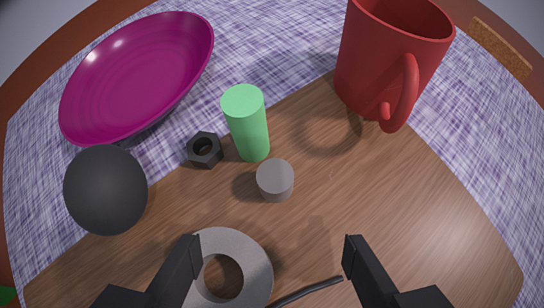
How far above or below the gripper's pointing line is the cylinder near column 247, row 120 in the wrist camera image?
Up by 6 cm.
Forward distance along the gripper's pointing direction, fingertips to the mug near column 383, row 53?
4 cm.
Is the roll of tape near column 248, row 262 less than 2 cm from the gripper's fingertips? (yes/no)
No.
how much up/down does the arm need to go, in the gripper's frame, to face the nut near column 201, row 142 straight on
Up by 4 cm.
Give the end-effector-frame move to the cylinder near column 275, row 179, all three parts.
Right by 0 cm / up by 2 cm / forward by 5 cm.
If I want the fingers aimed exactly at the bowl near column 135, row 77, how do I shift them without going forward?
Left by 16 cm / up by 11 cm.
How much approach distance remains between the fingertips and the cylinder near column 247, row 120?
3 cm.
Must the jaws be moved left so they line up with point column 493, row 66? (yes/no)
No.
